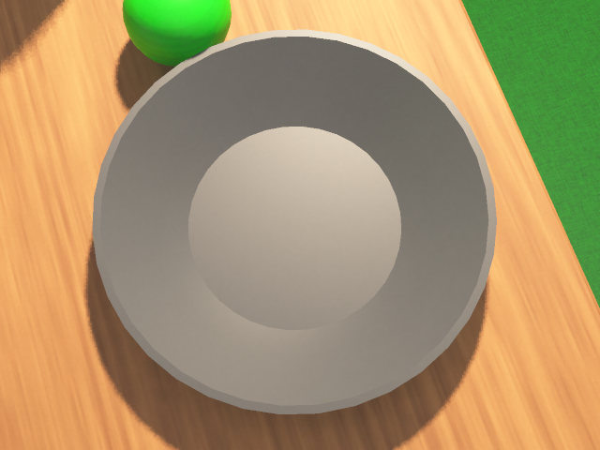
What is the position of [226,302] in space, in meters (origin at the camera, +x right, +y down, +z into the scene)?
(-0.028, 0.029, 0.324)

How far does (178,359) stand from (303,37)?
0.435 feet

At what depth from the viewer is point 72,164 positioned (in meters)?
0.34

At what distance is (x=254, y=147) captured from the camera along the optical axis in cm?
34.2

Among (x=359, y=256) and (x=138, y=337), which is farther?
(x=359, y=256)

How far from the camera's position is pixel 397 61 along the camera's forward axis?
1.087 feet

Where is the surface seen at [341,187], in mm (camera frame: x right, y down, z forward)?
(16, -15, 337)

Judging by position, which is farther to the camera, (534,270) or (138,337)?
(534,270)

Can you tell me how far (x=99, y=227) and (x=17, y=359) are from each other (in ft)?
0.20

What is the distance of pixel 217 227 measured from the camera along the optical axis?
33.2cm

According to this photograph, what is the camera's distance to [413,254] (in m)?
0.33

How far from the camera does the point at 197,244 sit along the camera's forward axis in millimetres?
330

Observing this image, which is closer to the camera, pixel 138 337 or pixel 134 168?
pixel 138 337

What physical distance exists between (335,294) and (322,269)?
0.01 metres

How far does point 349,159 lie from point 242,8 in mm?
83

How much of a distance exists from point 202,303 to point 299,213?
0.05m

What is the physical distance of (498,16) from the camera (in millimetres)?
1251

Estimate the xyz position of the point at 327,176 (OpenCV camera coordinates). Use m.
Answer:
(0.011, -0.019, 0.339)

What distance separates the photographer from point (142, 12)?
0.32 m

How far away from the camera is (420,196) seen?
1.087 ft
